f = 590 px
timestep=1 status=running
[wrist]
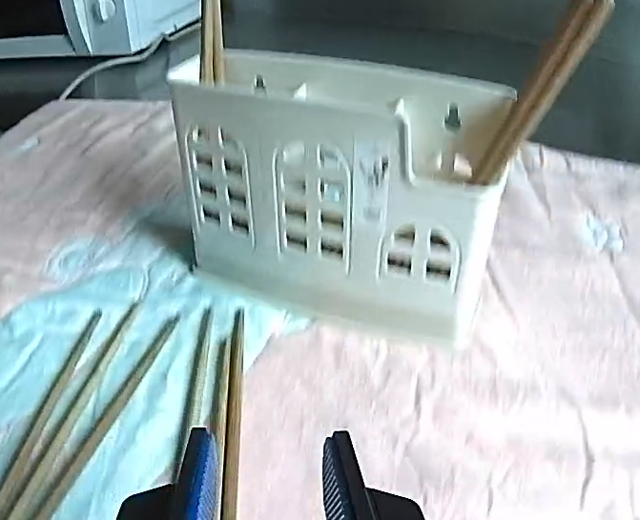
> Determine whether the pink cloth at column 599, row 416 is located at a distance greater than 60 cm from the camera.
No
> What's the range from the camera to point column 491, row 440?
29.3 cm
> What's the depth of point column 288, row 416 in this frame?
30.7 cm
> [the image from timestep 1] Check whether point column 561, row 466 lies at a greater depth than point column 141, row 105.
No
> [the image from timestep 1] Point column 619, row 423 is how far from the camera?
29.7 cm
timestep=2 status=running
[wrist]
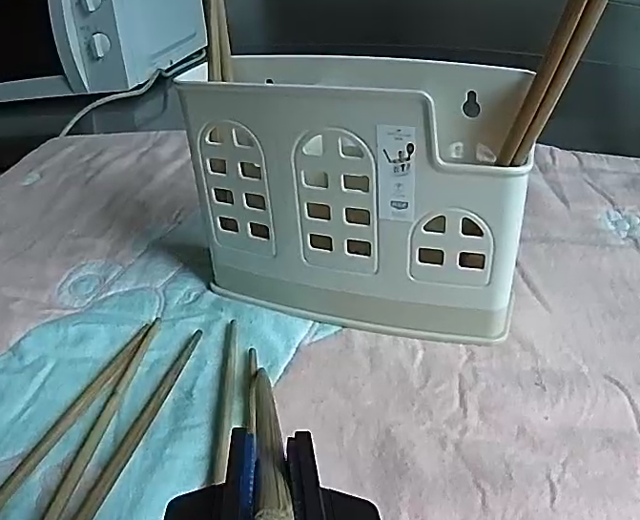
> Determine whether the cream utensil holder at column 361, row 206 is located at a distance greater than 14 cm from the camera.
Yes
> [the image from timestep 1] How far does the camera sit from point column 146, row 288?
39.4 cm
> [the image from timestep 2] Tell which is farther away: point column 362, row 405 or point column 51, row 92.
Point column 51, row 92
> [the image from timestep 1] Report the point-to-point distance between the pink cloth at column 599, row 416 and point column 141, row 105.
58.7 cm
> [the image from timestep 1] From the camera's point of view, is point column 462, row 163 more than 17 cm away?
Yes
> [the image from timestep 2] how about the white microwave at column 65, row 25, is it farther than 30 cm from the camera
Yes
